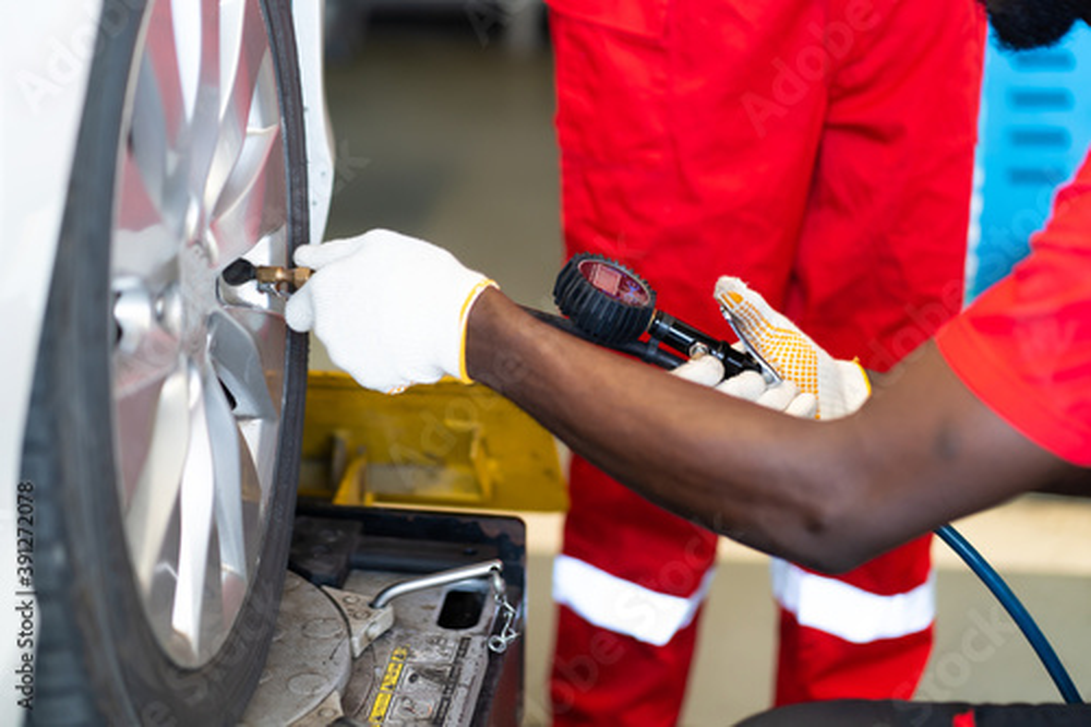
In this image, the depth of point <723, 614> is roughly 8.9 ft.
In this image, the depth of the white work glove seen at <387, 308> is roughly 5.3 ft.
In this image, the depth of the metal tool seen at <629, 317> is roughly 5.5 ft.
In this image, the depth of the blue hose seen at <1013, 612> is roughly 6.1 ft.
